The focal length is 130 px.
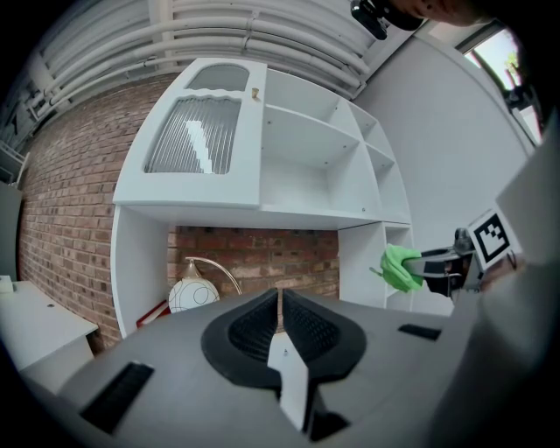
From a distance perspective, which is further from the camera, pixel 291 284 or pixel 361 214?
pixel 291 284

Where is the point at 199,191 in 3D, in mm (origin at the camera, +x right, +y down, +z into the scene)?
(-141, -58, 209)

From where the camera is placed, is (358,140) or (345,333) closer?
(345,333)

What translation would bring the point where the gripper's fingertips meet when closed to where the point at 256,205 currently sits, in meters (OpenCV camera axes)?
(-0.049, -0.088, 0.127)

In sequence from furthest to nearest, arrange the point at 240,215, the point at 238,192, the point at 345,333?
the point at 240,215, the point at 238,192, the point at 345,333

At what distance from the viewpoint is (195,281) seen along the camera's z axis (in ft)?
0.926

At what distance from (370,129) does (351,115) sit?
310mm

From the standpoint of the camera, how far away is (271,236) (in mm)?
572

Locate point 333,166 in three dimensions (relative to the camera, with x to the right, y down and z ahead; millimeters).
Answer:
(266, -279, 588)

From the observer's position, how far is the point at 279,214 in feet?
0.958

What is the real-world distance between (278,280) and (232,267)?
0.206 m

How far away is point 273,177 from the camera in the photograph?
1.786 feet

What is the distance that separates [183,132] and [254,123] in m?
0.163

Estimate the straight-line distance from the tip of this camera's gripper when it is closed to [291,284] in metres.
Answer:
0.508

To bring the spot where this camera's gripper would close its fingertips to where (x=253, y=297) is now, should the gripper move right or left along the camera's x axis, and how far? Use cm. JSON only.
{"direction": "left", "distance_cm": 2.7}

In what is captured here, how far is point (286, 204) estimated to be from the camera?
1.782 feet

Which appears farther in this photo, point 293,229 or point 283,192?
point 293,229

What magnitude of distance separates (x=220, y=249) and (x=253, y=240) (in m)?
0.138

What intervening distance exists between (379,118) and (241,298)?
156.4cm

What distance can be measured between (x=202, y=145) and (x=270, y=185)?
1.083 ft

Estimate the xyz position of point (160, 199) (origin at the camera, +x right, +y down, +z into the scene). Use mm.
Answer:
(-209, -42, 185)

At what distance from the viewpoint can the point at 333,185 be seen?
59.4cm

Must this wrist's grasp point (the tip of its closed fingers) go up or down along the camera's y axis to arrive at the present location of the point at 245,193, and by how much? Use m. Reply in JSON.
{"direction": "up", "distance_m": 0.108}

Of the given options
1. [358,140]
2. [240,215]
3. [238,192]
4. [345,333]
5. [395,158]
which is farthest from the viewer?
[395,158]

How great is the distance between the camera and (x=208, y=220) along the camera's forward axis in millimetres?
341

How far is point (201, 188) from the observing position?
0.691 ft

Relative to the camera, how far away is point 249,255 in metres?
0.531
